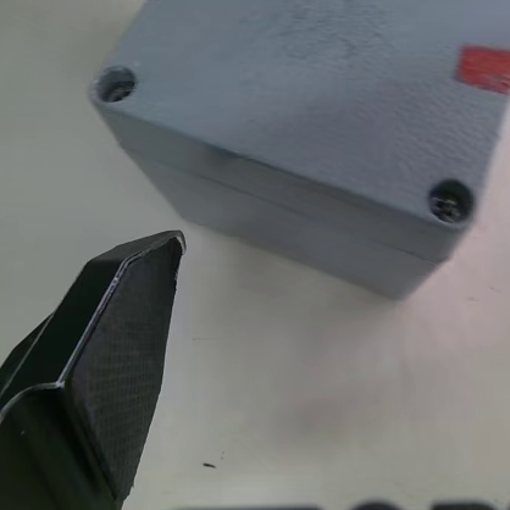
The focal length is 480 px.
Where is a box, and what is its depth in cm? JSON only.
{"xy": [330, 84], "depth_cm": 8.9}
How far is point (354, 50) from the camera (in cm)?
9.2
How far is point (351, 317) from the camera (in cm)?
13.4
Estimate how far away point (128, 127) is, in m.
0.092
